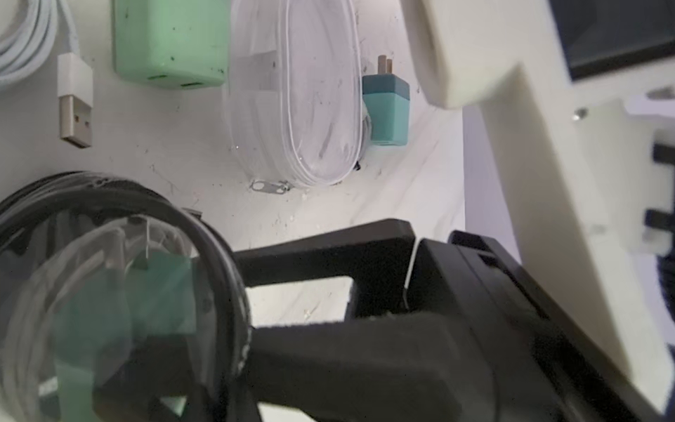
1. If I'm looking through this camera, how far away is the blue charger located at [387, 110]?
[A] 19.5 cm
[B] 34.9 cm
[B]
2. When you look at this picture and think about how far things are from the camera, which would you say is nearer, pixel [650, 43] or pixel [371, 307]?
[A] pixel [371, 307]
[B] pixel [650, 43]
[B]
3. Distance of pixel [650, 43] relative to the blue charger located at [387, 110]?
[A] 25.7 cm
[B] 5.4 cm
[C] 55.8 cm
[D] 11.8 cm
[A]
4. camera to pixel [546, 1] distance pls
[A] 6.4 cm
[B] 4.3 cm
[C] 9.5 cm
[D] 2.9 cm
[C]
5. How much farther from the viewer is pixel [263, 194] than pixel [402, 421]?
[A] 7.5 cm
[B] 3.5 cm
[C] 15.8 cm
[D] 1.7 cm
[C]
